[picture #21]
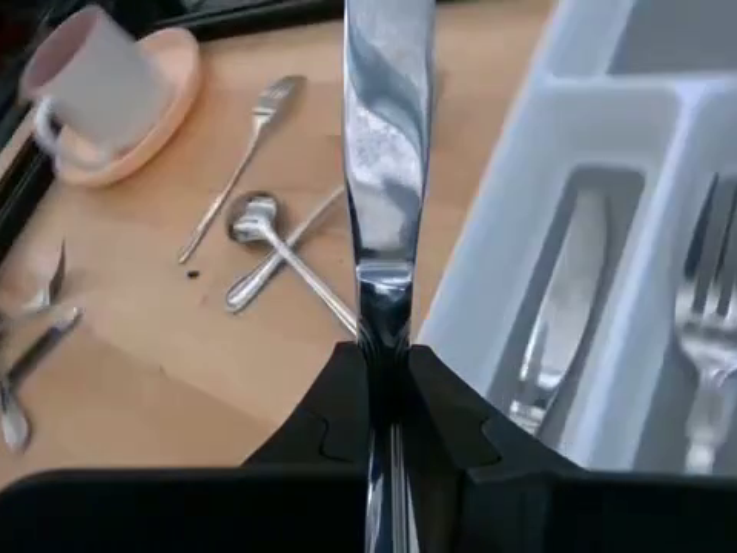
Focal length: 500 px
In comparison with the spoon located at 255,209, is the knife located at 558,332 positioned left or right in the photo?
right
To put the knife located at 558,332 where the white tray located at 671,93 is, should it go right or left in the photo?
right
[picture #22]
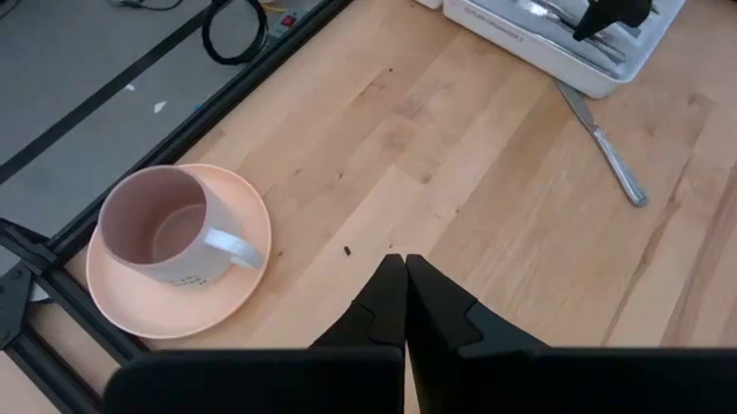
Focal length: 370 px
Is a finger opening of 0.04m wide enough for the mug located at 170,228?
no
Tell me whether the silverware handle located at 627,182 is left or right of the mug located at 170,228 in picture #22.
right
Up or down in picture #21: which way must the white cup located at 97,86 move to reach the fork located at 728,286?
down
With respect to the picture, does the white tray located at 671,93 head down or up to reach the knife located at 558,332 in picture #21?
down
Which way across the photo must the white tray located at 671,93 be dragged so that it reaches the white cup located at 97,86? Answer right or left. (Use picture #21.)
left
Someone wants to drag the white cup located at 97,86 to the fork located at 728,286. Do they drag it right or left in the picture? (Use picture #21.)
right
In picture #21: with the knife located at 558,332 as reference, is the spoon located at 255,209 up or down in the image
up
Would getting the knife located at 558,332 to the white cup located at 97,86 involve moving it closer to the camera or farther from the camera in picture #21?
farther
